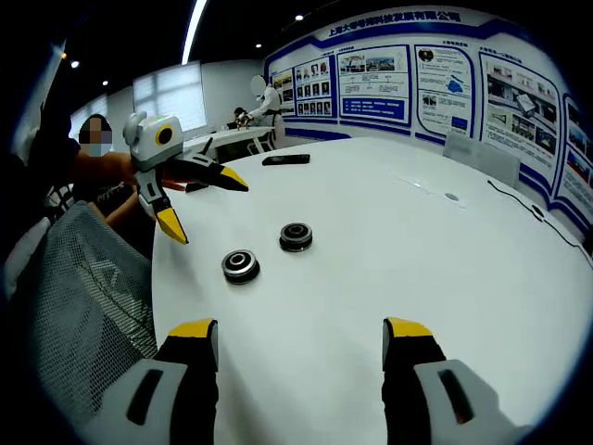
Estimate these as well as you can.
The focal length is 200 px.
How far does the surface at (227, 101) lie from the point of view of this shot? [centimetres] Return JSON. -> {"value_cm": 326.6}
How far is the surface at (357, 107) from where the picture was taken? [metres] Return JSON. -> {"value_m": 2.124}
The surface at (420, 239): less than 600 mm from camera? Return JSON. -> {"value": true}
